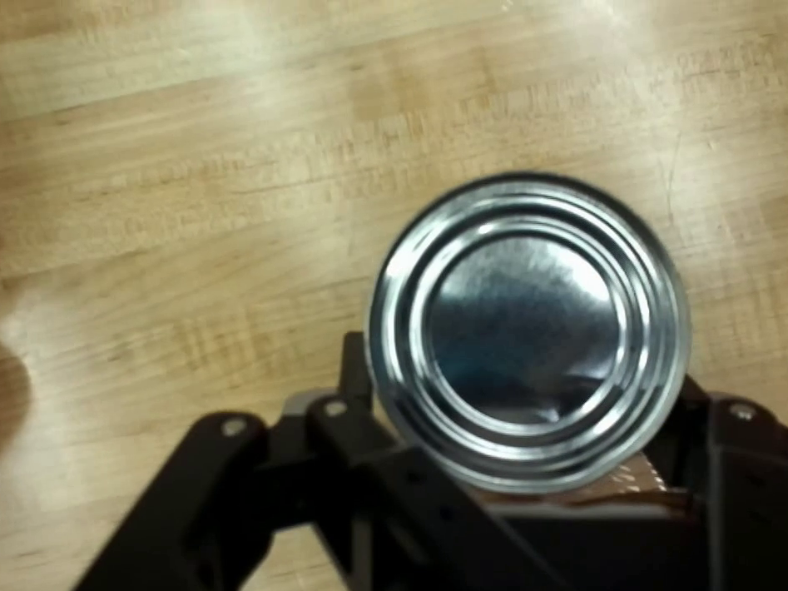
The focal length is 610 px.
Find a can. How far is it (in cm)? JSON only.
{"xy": [529, 330], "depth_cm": 12.3}
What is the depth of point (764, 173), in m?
0.21
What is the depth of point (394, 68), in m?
0.21
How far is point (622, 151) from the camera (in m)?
0.21
